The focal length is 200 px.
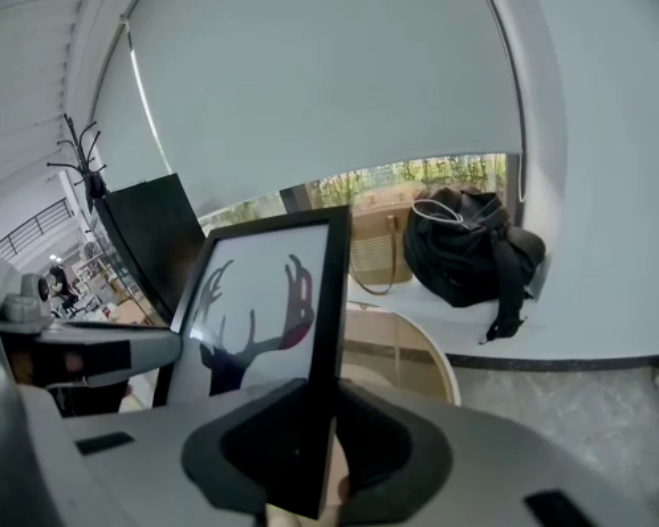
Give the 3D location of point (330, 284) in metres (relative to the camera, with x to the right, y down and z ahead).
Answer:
(0.001, 0.014, 0.130)

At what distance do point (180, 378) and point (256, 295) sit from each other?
0.10 meters

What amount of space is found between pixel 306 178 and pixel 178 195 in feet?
1.91

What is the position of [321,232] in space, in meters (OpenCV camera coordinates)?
(-0.006, -0.024, 0.150)

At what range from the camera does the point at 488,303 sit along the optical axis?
504mm

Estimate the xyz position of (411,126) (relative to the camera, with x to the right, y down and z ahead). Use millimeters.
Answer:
(248, -416, 521)

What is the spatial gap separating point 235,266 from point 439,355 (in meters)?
0.41

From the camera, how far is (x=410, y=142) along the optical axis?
1.794 ft

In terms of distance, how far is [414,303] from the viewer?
620 millimetres

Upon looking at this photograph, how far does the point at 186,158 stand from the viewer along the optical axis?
2.962ft

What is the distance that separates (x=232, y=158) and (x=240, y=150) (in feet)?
0.21

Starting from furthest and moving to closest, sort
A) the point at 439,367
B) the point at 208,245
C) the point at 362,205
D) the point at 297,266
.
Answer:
the point at 362,205 > the point at 439,367 > the point at 208,245 > the point at 297,266

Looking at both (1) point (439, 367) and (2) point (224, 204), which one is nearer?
(1) point (439, 367)

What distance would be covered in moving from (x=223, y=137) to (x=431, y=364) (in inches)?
44.82

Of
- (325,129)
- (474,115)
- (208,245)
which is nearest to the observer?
(208,245)

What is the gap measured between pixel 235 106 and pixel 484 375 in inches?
59.10

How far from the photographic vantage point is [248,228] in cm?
17.2

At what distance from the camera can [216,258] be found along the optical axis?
16.8 centimetres

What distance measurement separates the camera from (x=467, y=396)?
0.60 meters

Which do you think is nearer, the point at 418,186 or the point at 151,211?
the point at 151,211

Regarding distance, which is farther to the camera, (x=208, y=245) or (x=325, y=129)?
(x=325, y=129)

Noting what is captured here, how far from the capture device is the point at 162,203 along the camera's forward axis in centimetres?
67.5

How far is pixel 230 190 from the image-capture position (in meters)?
0.91
